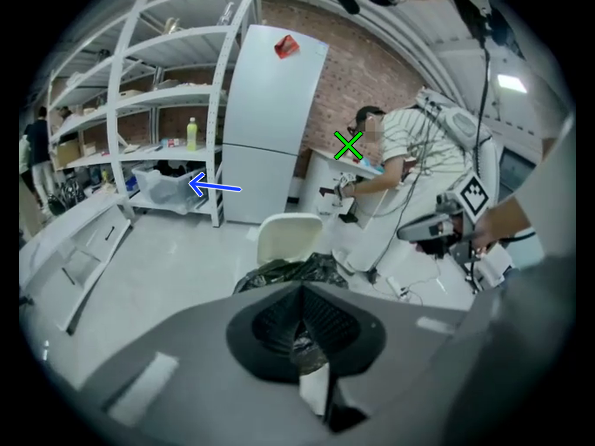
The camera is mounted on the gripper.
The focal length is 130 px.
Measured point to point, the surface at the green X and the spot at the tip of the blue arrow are 177 centimetres apart.
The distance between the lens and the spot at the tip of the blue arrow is 80 centimetres.
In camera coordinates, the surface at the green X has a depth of 155 centimetres.
